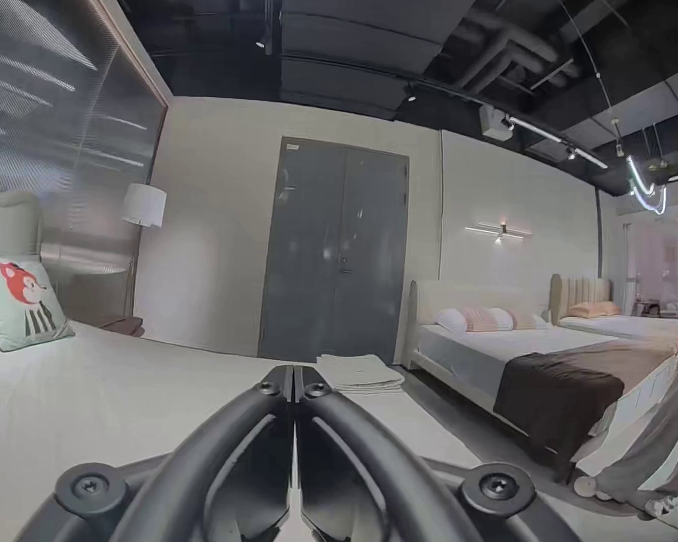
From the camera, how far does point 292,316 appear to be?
2.88 metres

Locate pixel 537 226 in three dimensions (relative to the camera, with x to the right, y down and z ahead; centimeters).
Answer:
(281.8, -54.0, 349.9)

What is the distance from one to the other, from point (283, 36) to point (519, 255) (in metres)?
3.67

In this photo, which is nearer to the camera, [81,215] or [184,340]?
[81,215]

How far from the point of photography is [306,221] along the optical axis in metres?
2.90

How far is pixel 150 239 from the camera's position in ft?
8.34

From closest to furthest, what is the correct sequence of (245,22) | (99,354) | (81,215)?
(99,354)
(81,215)
(245,22)

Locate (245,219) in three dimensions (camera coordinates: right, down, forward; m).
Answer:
(-0.930, -0.507, 2.764)

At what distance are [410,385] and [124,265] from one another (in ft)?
9.50

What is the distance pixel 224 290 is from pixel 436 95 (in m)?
3.51

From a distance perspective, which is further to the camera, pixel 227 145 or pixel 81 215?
pixel 227 145

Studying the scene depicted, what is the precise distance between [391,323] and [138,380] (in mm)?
2635

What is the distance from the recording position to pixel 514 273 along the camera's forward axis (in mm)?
3396

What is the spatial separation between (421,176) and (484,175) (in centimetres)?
94.7

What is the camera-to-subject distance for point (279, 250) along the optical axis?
2.84 meters

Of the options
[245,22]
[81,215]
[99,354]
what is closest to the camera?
[99,354]

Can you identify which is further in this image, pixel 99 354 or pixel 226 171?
pixel 226 171

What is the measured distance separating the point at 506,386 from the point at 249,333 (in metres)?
2.29

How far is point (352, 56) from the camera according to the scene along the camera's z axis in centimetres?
206.5

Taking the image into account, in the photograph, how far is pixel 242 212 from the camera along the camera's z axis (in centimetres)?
275.7

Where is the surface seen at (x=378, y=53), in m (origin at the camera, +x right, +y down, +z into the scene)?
(0.397, -1.818, 2.003)

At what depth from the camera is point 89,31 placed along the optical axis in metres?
0.97

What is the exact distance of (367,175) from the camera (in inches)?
119.32
